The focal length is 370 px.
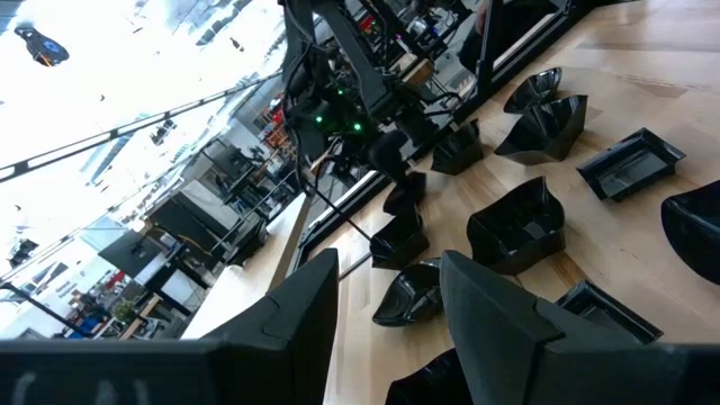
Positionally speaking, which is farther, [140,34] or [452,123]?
[140,34]

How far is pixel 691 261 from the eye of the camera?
0.214 metres

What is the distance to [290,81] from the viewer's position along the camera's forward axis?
0.562m

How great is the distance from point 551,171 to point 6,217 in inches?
196.20

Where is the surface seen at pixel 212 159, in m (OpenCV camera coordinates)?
(-1.788, -0.558, 4.315)

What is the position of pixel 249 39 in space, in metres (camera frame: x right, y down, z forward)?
(-1.370, -2.008, 4.376)

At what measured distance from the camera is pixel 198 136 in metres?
4.523

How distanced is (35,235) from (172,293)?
162.9cm

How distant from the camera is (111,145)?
4.252 meters

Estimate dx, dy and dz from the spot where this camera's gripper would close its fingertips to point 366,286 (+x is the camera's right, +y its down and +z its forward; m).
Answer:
(-0.005, 0.097, 0.418)

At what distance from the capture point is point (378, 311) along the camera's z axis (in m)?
0.418

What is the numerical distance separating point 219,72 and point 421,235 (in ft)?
15.252

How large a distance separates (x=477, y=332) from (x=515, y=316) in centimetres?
1.6

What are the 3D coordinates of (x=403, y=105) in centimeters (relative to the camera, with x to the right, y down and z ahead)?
(7.8, -19.3, 69.6)

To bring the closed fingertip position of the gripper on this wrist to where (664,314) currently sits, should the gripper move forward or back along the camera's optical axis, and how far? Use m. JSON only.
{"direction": "forward", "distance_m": 0.111}

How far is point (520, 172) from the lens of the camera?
0.456m

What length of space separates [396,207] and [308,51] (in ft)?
0.955

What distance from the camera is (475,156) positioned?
56.5cm

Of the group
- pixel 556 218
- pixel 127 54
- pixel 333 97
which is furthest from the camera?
pixel 127 54

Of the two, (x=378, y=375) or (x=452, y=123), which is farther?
(x=452, y=123)

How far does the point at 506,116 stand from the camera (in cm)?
63.8

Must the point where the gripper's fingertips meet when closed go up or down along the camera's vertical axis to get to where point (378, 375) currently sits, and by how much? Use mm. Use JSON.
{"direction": "down", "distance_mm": 156}

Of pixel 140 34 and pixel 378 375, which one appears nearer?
pixel 378 375

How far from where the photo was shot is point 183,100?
4.393m

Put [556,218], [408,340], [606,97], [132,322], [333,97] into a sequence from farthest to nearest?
[132,322] > [333,97] > [606,97] > [408,340] > [556,218]

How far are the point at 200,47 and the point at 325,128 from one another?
14.958 feet

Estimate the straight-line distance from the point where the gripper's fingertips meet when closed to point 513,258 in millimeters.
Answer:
252
